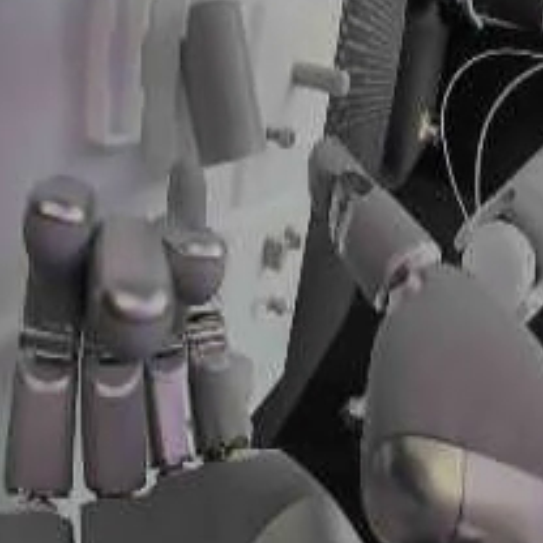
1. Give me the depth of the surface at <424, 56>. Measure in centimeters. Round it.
About 116cm
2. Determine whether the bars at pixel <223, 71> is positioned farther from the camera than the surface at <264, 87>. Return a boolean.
False
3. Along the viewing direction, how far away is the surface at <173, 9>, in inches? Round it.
About 5in
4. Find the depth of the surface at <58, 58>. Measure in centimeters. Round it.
About 10cm
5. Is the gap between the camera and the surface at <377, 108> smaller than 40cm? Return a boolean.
False
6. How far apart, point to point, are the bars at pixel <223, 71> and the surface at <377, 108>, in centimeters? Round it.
About 45cm
